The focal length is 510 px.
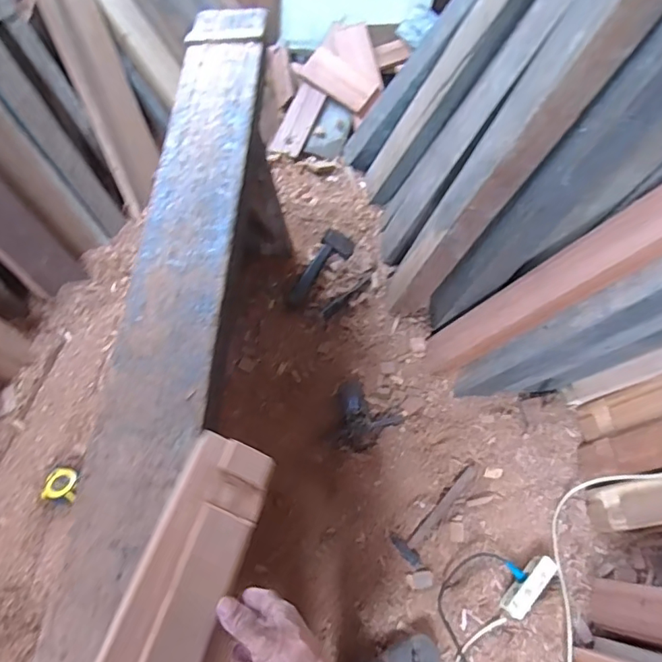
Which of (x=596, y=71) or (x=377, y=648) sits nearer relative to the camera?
(x=596, y=71)

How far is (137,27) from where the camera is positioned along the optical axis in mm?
1563

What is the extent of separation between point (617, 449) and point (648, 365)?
0.224 metres

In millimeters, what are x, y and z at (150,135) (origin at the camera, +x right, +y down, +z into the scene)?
(-581, -631, 1639)

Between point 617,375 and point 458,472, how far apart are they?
48.9 centimetres

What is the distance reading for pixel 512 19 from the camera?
44.97 inches

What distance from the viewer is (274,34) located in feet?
6.438

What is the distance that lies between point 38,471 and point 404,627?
87.9 centimetres

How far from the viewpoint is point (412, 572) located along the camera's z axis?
48.83 inches

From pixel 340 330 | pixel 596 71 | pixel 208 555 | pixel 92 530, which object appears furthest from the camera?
pixel 340 330

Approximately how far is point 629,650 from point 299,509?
79.3 cm

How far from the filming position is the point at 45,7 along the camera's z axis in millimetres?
1401

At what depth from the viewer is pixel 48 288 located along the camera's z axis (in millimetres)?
1278

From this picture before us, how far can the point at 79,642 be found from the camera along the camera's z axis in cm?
66.4

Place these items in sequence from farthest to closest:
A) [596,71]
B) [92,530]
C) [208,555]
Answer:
[596,71]
[92,530]
[208,555]

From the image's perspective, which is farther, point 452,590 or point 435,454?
point 435,454

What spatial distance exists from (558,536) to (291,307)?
3.132 ft

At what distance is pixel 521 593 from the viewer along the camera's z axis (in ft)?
3.929

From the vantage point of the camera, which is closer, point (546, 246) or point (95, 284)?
point (546, 246)

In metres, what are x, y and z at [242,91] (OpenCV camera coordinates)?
(-0.208, -0.563, 1.195)

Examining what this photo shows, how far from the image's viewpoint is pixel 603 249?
41.72 inches

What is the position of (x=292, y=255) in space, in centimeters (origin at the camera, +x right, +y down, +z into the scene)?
(-12.4, -24.6, 165.3)

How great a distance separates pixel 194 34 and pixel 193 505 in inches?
47.50
